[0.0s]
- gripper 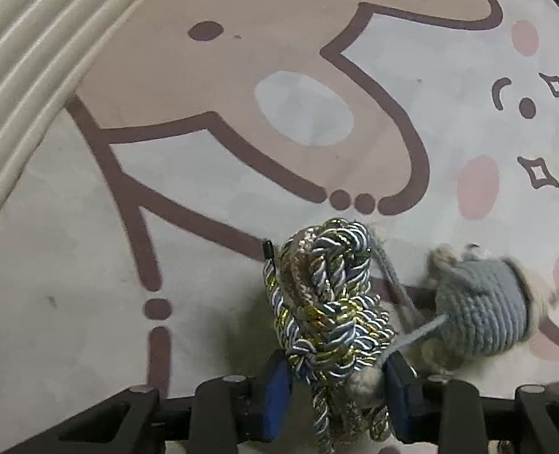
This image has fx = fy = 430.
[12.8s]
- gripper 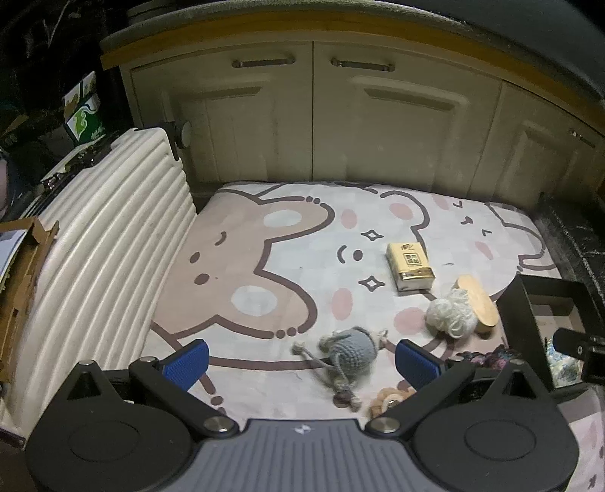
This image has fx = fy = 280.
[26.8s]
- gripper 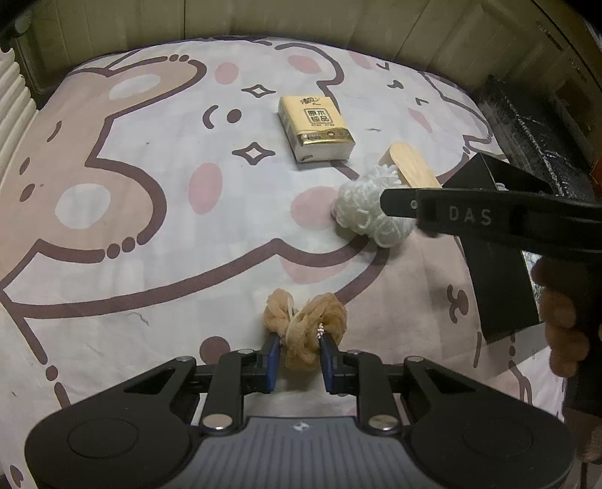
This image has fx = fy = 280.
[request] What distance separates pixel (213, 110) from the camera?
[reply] 25.1 cm.
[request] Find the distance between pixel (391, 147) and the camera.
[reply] 25.6 cm.
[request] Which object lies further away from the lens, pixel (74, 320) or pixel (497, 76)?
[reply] Pixel (497, 76).
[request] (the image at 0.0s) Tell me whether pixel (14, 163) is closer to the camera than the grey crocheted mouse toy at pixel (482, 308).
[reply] No.
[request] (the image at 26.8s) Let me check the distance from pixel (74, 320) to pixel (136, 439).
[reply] 18.2 cm.
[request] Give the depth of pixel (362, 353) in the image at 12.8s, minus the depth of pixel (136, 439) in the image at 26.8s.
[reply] 24.2 cm.
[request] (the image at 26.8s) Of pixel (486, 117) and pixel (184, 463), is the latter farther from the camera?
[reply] No.
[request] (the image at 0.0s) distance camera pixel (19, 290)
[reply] 21.5 cm.
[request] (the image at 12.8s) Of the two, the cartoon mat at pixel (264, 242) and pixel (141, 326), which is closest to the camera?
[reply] Pixel (141, 326).
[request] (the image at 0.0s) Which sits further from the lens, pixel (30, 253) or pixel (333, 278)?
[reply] Pixel (30, 253).
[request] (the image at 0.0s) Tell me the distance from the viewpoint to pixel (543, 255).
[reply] 24.2 cm.
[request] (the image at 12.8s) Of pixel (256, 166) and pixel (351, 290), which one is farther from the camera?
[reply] Pixel (256, 166).
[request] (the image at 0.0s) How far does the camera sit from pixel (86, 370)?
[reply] 20.2 cm.
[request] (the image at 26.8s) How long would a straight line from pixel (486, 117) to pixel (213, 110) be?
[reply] 51.2 cm.
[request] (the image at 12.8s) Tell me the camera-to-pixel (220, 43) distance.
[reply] 36.2 cm.
